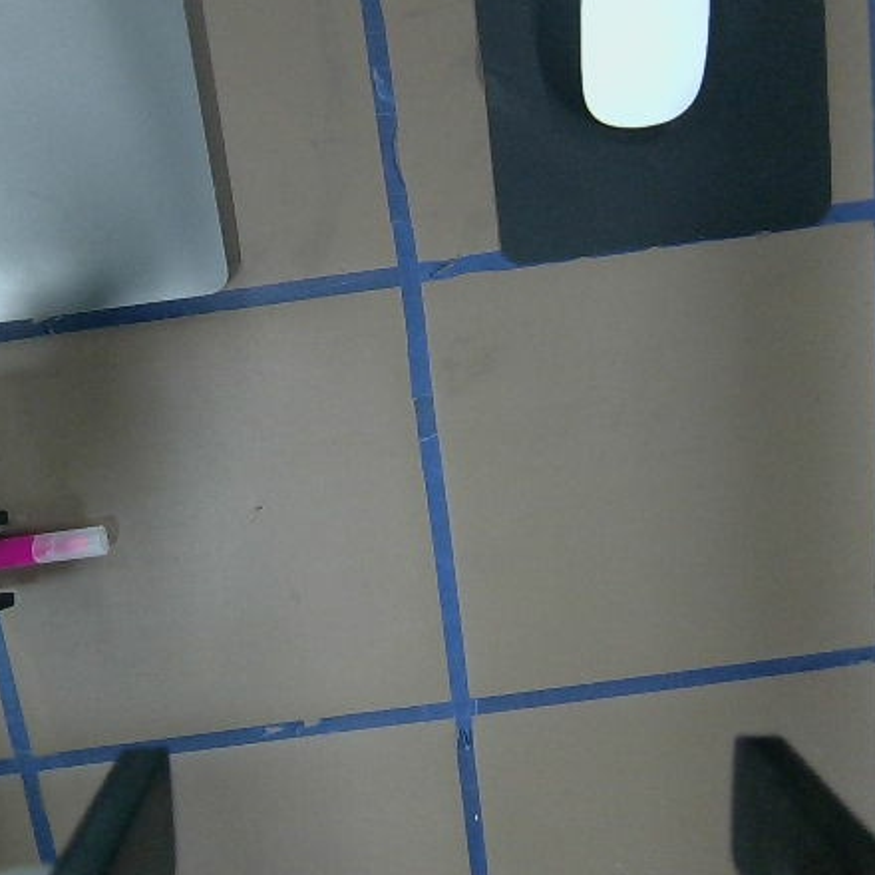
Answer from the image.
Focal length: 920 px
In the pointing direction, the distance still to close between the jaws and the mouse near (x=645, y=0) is 27.5 centimetres.
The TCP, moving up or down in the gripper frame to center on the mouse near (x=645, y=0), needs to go 21.9 centimetres up.
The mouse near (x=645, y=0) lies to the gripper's right.
